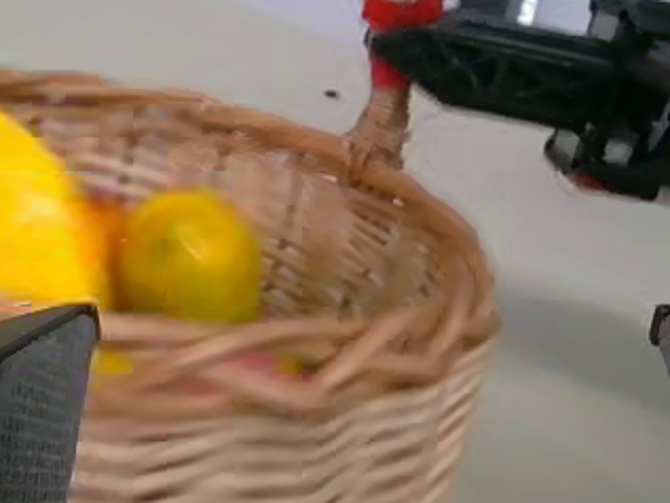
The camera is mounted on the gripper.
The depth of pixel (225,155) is 28 cm.
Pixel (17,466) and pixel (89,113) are 21 cm apart.
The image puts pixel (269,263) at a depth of 29 cm.
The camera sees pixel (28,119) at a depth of 27 cm.
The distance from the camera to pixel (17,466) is 8 cm.
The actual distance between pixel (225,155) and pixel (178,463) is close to 16 cm.
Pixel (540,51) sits 25 cm from the camera.
